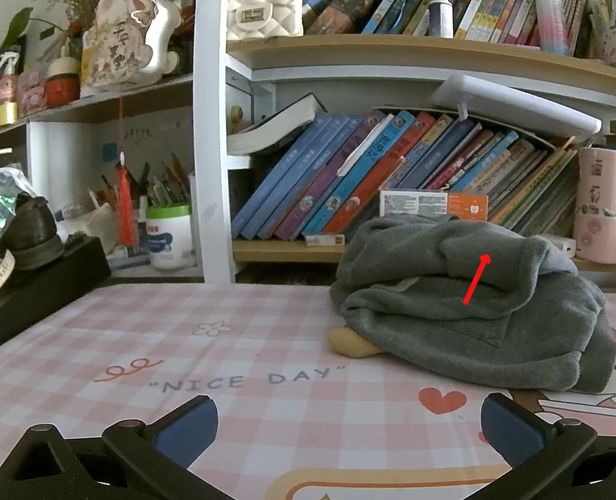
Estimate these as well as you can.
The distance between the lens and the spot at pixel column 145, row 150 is 32.4 inches.
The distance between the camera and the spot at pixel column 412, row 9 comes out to 19.8 inches.
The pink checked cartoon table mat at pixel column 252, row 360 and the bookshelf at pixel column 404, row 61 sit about 18.2 inches from each other.
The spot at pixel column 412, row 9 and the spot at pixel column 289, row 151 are 11.1 inches apart.
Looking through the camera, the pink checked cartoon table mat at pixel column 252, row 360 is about 12.7 inches away.
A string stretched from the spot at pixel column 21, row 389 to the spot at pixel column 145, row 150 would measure 25.8 inches.
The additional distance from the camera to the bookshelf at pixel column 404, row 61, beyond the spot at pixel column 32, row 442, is 18.4 inches.
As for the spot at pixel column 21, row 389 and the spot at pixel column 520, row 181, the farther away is the spot at pixel column 520, row 181.
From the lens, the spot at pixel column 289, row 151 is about 22.9 inches away.
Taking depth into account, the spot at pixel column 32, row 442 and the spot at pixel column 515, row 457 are 4.9 inches apart.
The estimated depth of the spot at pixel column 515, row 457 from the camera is 3.6 inches.
